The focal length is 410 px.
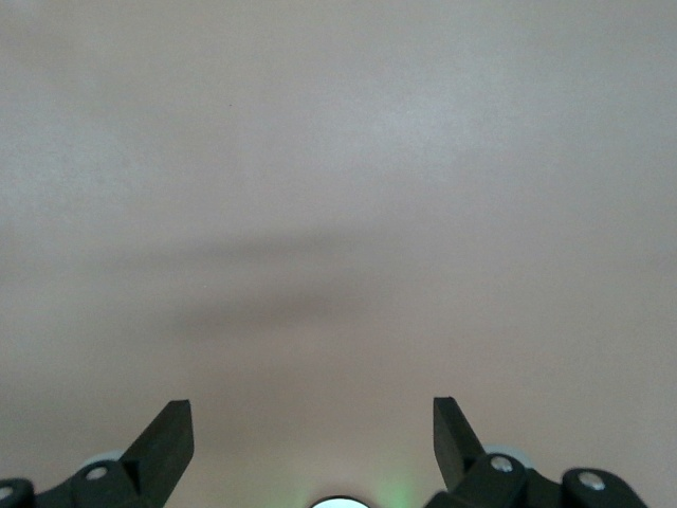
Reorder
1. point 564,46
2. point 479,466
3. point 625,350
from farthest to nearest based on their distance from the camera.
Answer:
point 625,350 > point 564,46 > point 479,466

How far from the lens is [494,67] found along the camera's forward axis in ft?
1.840

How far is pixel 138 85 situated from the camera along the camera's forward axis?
0.583m

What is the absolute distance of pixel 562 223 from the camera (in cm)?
59.7

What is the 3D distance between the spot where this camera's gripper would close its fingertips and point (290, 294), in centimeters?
47.5

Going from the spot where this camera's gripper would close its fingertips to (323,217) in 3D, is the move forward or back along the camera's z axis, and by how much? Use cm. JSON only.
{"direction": "forward", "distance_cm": 44.5}

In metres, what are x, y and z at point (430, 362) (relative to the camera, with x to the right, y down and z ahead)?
(0.140, 0.169, 0.647)

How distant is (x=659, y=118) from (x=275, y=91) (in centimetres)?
53.9

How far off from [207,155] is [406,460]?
0.585 m

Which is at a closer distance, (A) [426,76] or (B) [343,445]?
(A) [426,76]

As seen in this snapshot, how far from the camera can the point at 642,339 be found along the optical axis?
0.626 m

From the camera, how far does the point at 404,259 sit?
616 millimetres

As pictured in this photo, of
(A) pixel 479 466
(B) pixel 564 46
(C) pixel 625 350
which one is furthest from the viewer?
(C) pixel 625 350

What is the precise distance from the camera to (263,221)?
2.012 ft

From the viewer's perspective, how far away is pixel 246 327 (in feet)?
2.122

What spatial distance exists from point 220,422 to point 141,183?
0.406m

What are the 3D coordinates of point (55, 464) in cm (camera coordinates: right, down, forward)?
(-49.8, 36.3, 70.7)

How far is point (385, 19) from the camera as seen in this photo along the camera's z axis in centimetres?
55.6

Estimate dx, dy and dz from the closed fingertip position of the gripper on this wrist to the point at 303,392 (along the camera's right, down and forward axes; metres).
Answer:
(-0.051, 0.162, 0.502)

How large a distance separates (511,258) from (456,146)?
186mm

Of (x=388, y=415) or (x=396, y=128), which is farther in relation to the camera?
(x=388, y=415)

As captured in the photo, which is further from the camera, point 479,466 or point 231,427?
point 231,427

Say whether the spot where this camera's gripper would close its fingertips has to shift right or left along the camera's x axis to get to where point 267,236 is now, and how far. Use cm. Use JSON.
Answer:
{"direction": "left", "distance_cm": 10.1}

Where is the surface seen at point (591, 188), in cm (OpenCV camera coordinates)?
(36.2, -9.6, 58.6)

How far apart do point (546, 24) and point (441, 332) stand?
457mm

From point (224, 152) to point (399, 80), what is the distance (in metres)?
0.269

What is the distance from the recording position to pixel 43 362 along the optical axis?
0.671 meters
